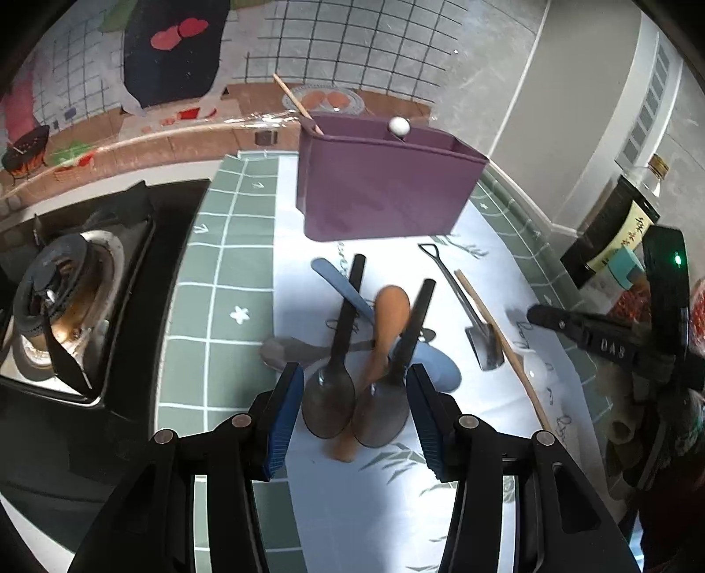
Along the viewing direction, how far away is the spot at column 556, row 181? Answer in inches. 11.4 in.
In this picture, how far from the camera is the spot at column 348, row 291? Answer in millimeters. 226 mm.
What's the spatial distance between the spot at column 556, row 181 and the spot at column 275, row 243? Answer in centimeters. 39.3 cm.
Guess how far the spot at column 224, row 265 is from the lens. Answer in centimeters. 21.3 cm.
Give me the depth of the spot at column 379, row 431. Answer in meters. 0.148 m.
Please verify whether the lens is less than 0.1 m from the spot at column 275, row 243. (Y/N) N.
